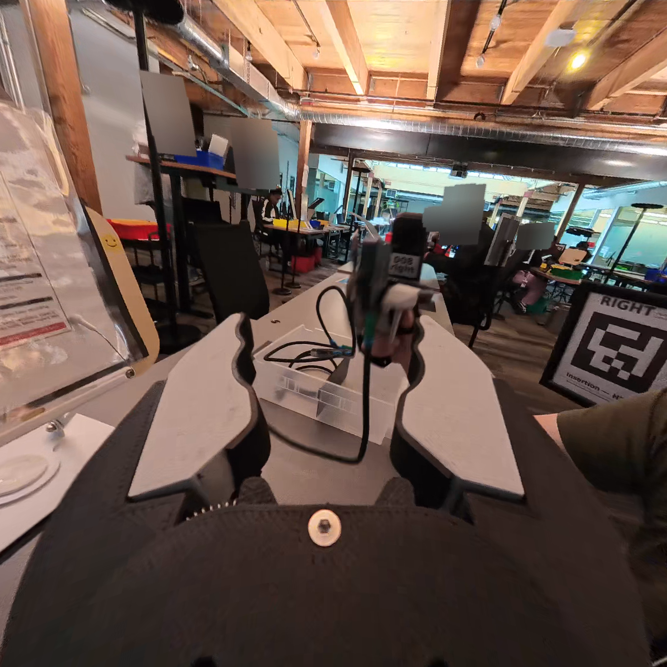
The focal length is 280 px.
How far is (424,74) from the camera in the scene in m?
4.78

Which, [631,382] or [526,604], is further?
[631,382]

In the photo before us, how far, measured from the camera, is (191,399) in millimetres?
81

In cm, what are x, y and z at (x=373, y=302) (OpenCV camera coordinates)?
(3.4, -2.6, 23.5)

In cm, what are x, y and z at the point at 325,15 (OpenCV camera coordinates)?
(-9.4, -364.5, 321.1)

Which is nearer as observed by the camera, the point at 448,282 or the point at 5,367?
the point at 5,367

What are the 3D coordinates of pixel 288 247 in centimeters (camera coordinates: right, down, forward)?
(-69.4, -133.2, 435.2)

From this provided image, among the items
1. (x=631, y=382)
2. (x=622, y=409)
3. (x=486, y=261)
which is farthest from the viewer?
(x=486, y=261)

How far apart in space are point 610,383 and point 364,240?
32.23 inches

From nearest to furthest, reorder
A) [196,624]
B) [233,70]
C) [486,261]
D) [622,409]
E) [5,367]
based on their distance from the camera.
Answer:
[196,624] < [5,367] < [622,409] < [486,261] < [233,70]

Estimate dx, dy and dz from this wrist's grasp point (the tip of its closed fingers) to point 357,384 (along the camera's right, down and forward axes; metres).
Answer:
(0.059, 0.135, 0.549)

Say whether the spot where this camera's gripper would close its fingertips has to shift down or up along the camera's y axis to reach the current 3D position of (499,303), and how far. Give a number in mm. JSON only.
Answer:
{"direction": "up", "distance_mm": 448}

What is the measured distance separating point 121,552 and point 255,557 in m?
0.03

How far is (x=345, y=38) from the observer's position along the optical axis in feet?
12.06

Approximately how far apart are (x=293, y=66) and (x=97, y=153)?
139.38 inches

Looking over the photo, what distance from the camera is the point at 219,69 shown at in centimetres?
390.4

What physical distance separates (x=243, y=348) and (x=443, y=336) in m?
0.07

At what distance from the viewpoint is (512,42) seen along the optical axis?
3709 millimetres

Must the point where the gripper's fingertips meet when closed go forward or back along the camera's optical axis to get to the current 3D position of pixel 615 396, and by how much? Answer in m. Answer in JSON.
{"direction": "forward", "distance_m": 0.531}

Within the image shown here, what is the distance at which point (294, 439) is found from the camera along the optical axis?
0.50 meters

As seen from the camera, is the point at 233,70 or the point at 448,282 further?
the point at 233,70

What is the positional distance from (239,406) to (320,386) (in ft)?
1.44

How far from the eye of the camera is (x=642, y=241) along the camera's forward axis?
4.94 m

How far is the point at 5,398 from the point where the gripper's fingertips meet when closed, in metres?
0.35

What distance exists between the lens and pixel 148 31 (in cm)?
377.1

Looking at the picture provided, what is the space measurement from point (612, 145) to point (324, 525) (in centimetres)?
684.1

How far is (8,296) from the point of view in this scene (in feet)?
0.93
